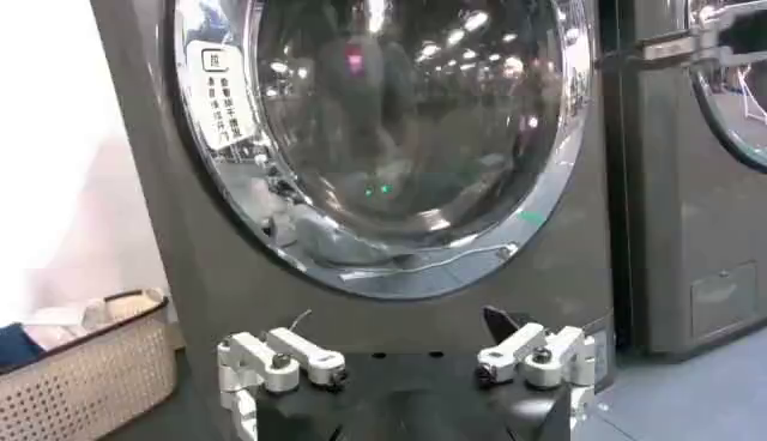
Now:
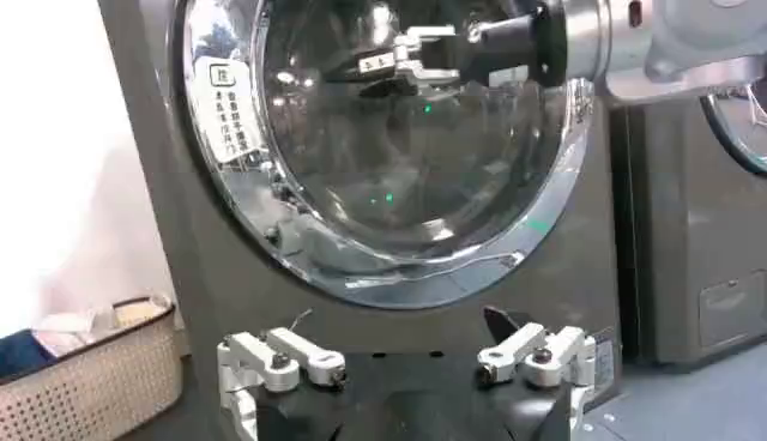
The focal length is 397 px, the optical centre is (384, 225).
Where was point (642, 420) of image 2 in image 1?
[635, 409]
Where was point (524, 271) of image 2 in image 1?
[518, 263]
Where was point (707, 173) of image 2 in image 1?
[701, 164]
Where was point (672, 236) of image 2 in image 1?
[666, 228]
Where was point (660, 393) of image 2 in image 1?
[653, 383]
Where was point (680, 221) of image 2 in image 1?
[674, 211]
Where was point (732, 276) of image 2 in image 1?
[724, 267]
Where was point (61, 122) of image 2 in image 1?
[49, 113]
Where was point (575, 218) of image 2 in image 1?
[570, 210]
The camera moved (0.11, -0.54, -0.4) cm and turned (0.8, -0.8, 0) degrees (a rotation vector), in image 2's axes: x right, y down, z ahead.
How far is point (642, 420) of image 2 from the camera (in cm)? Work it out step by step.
Match in image 1: (635, 409)
Lens distortion: small
Without the rotation = (635, 409) rotated by (-0.8, 0.8, 0) degrees = (645, 417)
Parallax in x = 645 − 642 = 3 px, too small to triangulate
Depth by eye ≈ 63.1 cm
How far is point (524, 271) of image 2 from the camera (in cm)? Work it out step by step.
Match in image 1: (518, 263)
Lens distortion: small
Without the rotation = (518, 263) rotated by (-0.8, 0.8, 0) degrees = (524, 269)
Parallax in y = 269 − 271 = -2 px, too small to triangulate
Depth by eye ≈ 61.9 cm
